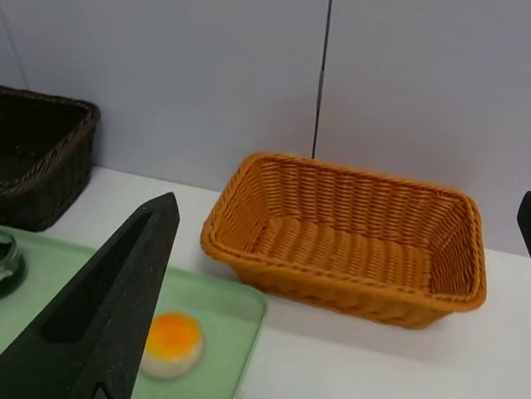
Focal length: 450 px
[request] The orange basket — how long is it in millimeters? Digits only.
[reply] 288
